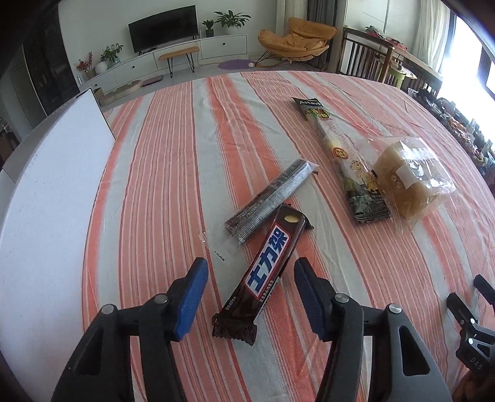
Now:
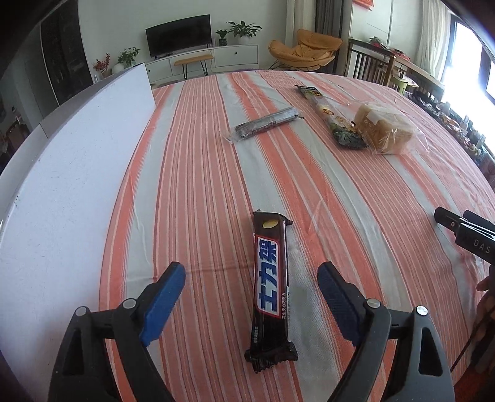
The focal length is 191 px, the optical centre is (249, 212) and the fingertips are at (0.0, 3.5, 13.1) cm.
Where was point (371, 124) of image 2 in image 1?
[401, 184]
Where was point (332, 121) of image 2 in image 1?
[346, 174]
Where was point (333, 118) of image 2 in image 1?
[347, 166]
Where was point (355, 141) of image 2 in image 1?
[376, 210]
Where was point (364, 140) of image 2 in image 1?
[387, 205]
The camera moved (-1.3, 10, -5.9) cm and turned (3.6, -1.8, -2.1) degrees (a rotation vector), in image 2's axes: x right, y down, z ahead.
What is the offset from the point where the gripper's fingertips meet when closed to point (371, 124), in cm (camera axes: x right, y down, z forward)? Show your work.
In image 1: (401, 184)
Lens distortion: too large to triangulate
Depth ≈ 18.5 cm
Right of the camera ≈ 15.4 cm
Down from the camera ≈ -11.1 cm
Offset = (right, down, depth) − fingertips = (15.4, -11.1, 18.5) − (0.0, 3.5, 13.1) = (15.4, -14.6, 5.4) cm
Is that point where the fingertips would close? no
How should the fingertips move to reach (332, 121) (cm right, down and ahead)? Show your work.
In image 1: (346, 174)
Lens distortion: too large to triangulate
Depth ≈ 21.9 cm
Right of the camera ≈ 11.1 cm
Down from the camera ≈ -12.2 cm
Offset = (right, down, depth) − fingertips = (11.1, -12.2, 21.9) − (0.0, 3.5, 13.1) = (11.1, -15.7, 8.8) cm
Is that point where the fingertips would close? no
